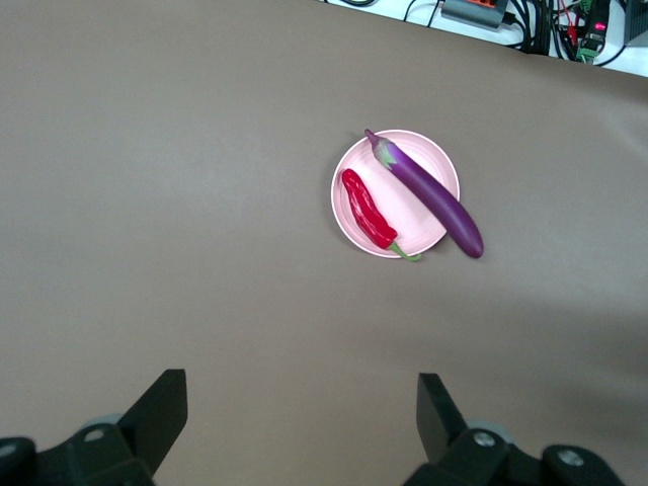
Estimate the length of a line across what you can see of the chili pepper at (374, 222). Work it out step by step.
Real size ≈ 15.7 cm
Edges: (341, 179), (402, 257)
Apparent size = √((402 − 341)² + (257 − 179)²) = 99 px
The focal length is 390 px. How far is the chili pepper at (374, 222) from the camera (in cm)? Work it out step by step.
Depth = focal length × real size ÷ apparent size = 390 × 15.7 ÷ 99 = 61.8 cm
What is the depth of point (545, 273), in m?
0.63
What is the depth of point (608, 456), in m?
0.64
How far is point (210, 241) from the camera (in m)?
0.65
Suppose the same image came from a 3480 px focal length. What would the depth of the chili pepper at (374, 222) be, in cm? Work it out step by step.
Depth = focal length × real size ÷ apparent size = 3480 × 15.7 ÷ 99 = 551.9 cm
